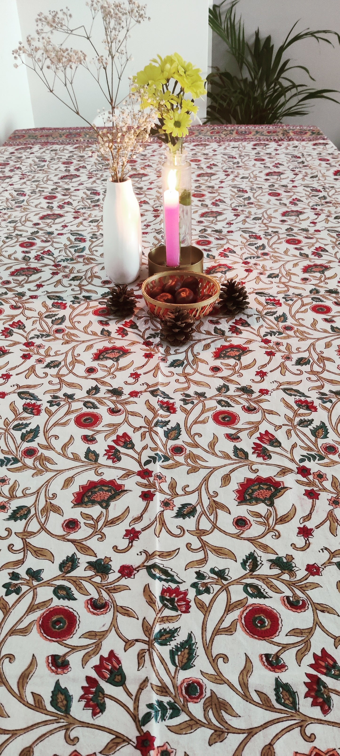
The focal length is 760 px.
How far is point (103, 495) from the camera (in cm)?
107.8
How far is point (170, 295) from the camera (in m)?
1.396
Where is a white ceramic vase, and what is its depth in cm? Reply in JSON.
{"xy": [122, 232], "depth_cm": 146.9}
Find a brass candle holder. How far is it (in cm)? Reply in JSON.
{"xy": [185, 260], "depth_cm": 153.8}
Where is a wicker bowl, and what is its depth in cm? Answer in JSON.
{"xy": [190, 308], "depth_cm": 136.6}
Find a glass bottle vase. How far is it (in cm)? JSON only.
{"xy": [182, 190], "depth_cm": 146.2}
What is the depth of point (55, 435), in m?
1.172
